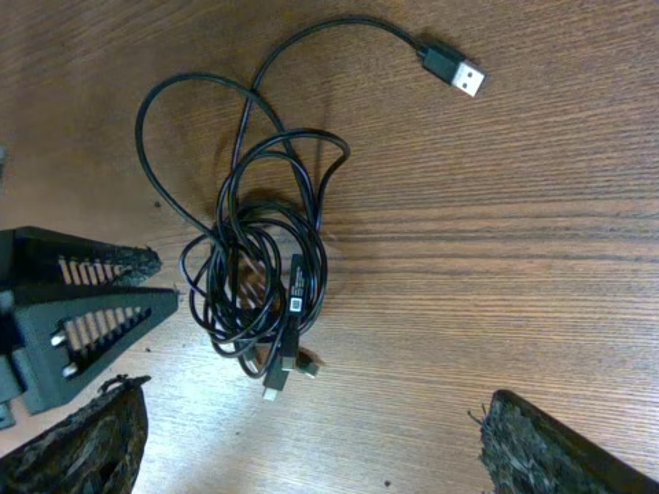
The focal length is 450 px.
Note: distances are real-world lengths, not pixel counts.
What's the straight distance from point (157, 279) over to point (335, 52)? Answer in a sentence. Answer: My estimate is 221 millimeters.
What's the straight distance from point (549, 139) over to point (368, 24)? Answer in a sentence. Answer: My estimate is 105 millimeters.
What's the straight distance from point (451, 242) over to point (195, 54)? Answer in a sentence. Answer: My estimate is 193 millimeters.
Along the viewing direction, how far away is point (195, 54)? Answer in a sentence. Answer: The depth is 276 millimeters.
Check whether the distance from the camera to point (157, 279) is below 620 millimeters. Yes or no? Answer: yes
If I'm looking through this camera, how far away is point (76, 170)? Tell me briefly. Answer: About 357 millimeters.
